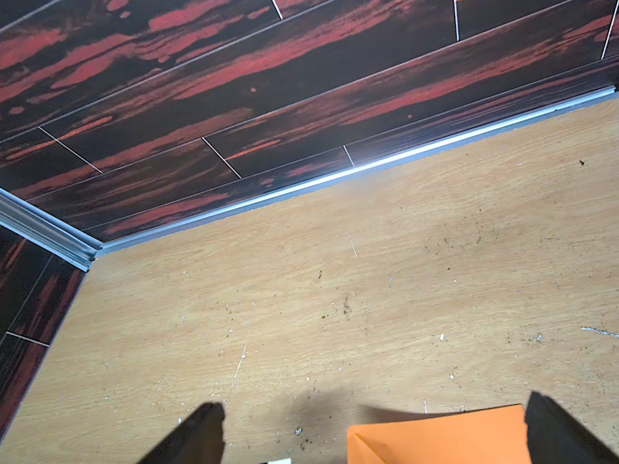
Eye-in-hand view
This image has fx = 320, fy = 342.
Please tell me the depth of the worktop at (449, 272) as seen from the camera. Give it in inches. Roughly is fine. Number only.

17

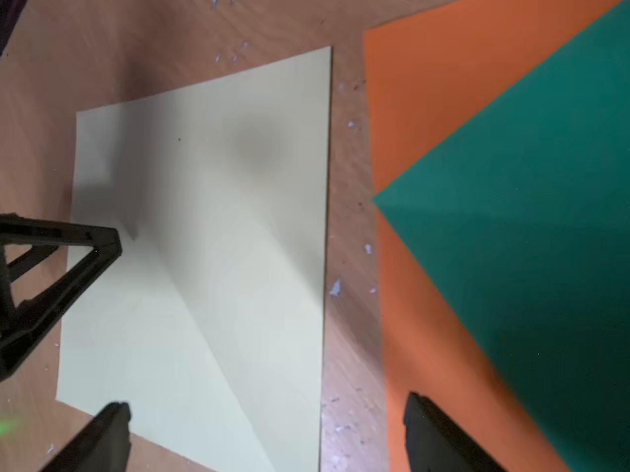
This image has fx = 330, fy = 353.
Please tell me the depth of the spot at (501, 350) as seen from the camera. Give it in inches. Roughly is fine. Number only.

5

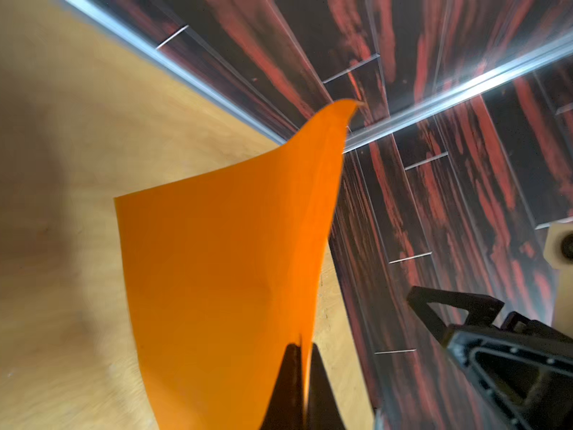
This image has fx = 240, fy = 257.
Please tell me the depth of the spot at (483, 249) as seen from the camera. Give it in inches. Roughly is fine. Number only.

23

